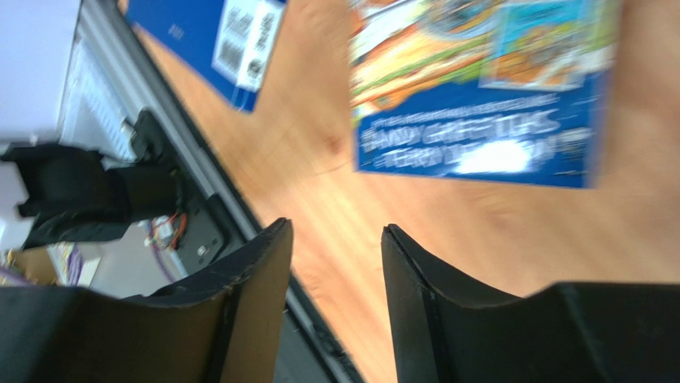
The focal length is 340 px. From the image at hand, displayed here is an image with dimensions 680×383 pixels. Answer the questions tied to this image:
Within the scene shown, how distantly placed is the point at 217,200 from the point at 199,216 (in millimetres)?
31

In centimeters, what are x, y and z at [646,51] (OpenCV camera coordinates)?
(14.3, -6.4, 15.6)

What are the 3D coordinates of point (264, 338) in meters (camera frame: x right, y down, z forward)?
(-0.021, 0.045, 0.103)

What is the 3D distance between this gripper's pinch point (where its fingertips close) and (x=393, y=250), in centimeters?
4.3

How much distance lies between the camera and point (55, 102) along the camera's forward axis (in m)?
0.572

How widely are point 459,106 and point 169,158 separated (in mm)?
329

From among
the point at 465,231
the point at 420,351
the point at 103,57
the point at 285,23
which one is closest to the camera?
the point at 420,351

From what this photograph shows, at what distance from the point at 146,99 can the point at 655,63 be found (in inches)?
18.09

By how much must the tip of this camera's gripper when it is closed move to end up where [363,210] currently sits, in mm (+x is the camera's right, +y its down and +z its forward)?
(22, -2, 111)

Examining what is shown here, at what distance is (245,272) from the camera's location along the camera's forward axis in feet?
0.295

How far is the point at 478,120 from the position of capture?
176 millimetres

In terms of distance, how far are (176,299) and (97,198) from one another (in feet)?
0.950

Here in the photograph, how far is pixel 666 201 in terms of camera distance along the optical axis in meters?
0.160

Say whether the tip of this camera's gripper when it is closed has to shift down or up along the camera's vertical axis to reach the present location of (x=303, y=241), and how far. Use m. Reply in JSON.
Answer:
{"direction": "down", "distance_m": 0.028}

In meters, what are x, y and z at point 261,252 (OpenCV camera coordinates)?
(-0.023, 0.019, 0.105)

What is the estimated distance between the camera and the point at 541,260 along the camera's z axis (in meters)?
0.195

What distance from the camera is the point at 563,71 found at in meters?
0.150

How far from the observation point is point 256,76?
294 millimetres

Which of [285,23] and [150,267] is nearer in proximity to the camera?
[285,23]

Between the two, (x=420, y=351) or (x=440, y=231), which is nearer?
(x=420, y=351)

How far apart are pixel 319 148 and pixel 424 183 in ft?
0.299

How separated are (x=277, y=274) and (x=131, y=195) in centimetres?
28.3

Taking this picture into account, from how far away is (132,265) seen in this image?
52.4 cm

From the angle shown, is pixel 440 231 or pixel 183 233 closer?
pixel 440 231

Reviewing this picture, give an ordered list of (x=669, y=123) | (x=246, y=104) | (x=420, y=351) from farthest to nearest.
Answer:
(x=246, y=104) → (x=669, y=123) → (x=420, y=351)

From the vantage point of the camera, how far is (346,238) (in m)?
0.274

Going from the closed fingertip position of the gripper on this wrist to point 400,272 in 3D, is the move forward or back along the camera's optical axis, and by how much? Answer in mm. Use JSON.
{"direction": "back", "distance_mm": 50}
